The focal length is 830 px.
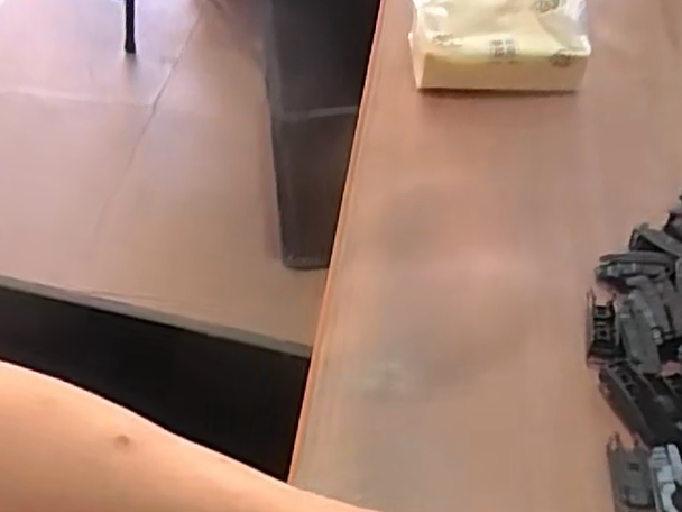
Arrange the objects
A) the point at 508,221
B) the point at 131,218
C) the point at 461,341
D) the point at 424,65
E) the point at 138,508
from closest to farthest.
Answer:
the point at 138,508, the point at 461,341, the point at 508,221, the point at 424,65, the point at 131,218

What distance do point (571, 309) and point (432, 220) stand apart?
113mm

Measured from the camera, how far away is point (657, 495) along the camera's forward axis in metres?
0.396

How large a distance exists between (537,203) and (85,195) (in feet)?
4.278

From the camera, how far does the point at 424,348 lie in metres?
0.482

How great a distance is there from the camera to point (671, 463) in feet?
1.328

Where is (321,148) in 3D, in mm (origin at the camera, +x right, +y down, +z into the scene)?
(-27, -152, 1174)

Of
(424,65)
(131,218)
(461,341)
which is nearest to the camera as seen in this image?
(461,341)

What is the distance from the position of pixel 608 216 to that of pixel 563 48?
0.170 metres

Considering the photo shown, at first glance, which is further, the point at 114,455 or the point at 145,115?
the point at 145,115

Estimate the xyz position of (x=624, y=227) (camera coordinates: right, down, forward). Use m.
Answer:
(0.188, -0.019, 0.542)

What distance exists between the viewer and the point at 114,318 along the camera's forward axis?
886 millimetres

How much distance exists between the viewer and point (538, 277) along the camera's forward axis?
51.0cm

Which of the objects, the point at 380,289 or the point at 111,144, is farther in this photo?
the point at 111,144

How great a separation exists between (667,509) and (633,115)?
382 millimetres

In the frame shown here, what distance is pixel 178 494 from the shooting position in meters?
0.318

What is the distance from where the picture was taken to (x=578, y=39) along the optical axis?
655 mm

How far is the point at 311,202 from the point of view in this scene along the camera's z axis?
1.278m

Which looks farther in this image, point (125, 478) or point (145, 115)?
point (145, 115)

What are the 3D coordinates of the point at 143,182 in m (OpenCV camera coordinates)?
(-0.388, -0.145, 1.637)

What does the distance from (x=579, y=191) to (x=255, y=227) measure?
964 mm

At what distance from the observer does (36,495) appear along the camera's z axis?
1.050 ft

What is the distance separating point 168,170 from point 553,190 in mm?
1150
